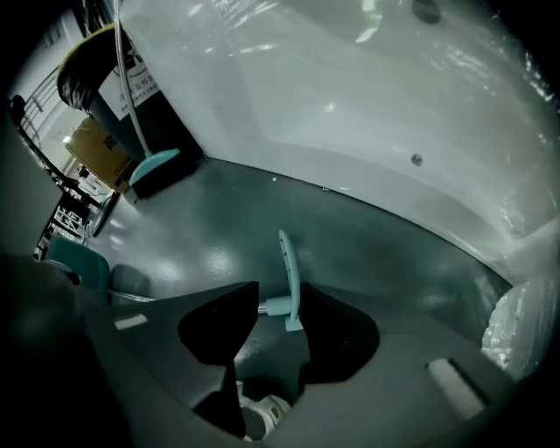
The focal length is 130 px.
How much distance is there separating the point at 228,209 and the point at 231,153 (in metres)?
0.15

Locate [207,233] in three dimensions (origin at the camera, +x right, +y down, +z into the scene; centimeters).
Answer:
(-14.2, 2.5, 23.6)

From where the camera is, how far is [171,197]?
1.061 ft

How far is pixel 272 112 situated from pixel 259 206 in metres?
0.15

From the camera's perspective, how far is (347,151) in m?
0.15

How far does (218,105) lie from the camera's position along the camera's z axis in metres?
0.17

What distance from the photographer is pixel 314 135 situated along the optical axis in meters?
0.16

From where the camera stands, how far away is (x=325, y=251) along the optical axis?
0.18m

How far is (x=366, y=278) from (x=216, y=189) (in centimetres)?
33.7

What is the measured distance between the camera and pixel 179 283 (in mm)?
193

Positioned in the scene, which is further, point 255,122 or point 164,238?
point 164,238

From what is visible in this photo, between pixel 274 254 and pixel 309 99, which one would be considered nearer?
pixel 309 99

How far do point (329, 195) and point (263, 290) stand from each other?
18.8cm

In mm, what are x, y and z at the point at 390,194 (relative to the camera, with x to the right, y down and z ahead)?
(164, -38, 162)

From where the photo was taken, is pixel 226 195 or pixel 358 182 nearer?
pixel 358 182

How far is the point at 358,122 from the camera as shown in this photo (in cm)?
11.3

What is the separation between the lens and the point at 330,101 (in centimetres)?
10.8
